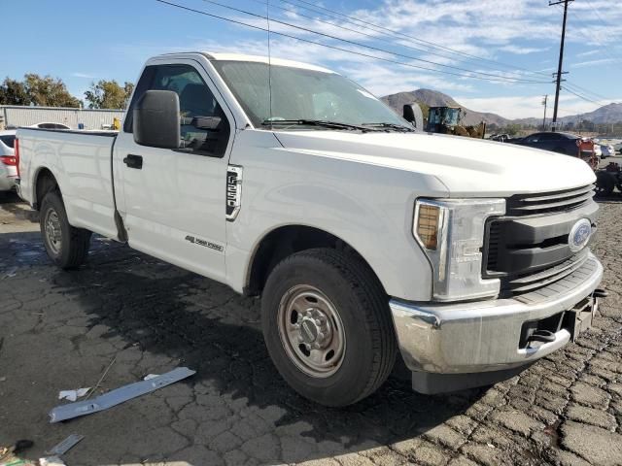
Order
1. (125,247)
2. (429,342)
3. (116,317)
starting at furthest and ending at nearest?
(125,247)
(116,317)
(429,342)

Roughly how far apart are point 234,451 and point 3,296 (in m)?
3.41

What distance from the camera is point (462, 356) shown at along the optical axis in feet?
7.54

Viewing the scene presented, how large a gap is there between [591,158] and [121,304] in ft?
57.4

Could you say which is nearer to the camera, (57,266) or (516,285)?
(516,285)

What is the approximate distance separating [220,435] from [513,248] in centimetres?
176

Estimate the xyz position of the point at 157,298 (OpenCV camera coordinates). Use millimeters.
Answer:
(-1433, 614, 4688)

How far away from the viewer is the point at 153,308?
4.44 metres

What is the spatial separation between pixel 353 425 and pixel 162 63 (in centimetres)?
308

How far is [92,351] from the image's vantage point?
11.7ft

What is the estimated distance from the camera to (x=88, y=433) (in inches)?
103

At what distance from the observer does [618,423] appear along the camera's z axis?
9.03 feet

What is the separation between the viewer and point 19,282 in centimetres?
514

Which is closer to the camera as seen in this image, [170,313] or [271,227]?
[271,227]

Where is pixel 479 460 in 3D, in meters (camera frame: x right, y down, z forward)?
(0.82, 1.11, 2.43)

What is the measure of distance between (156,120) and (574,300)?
2596mm

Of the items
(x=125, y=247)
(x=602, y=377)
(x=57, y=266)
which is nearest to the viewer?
(x=602, y=377)

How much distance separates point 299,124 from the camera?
10.8 ft

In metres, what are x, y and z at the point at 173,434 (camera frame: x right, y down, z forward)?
(-0.72, 1.05, 2.61)

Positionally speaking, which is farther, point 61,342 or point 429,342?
point 61,342

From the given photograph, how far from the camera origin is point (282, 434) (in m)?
2.63

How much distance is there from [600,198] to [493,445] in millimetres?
12515

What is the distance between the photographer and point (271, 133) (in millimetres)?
2998
